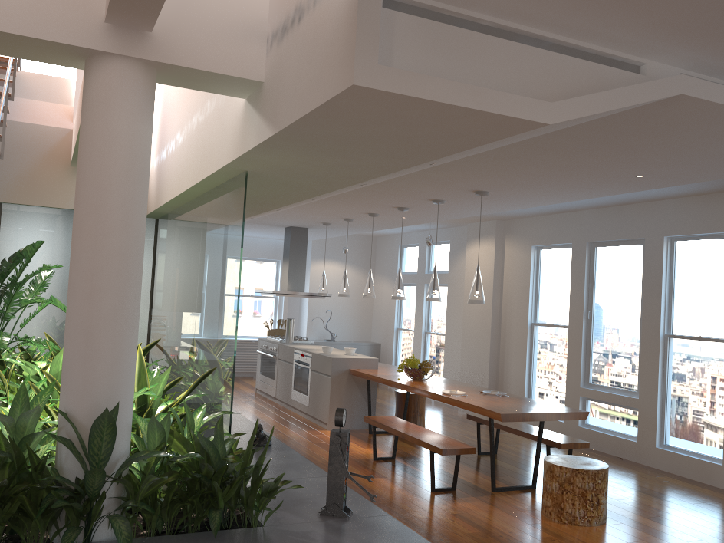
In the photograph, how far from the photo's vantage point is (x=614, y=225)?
24.7 ft

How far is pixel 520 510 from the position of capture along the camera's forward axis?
16.9ft

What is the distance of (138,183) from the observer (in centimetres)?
319

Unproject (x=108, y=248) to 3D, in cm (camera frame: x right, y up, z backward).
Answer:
(-116, 11, -309)

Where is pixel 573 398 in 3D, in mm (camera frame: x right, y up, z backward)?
(2458, -1476, -7927)

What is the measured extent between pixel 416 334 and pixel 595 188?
6126mm

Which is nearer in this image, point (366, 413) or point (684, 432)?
point (684, 432)

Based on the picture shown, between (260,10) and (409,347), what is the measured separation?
28.7 feet

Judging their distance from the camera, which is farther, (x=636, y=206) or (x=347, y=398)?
(x=347, y=398)

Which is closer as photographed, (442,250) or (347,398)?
(347,398)

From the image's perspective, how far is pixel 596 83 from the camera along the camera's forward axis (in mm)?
3026

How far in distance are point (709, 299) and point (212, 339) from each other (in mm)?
4748

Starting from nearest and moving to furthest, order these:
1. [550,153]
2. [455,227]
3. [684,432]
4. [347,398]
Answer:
[550,153] < [684,432] < [347,398] < [455,227]

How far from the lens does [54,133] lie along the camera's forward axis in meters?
6.90

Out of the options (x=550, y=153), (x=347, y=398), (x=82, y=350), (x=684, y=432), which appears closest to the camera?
(x=82, y=350)

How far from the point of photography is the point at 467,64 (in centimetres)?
274

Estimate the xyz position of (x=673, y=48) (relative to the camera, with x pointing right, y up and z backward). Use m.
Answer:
(1.38, 0.99, -3.02)

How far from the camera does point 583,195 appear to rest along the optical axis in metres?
5.92

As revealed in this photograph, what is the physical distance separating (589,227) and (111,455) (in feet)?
20.5

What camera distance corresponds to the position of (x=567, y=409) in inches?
222

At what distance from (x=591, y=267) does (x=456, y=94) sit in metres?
5.84

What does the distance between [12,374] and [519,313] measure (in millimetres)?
6054

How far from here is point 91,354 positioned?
3066mm
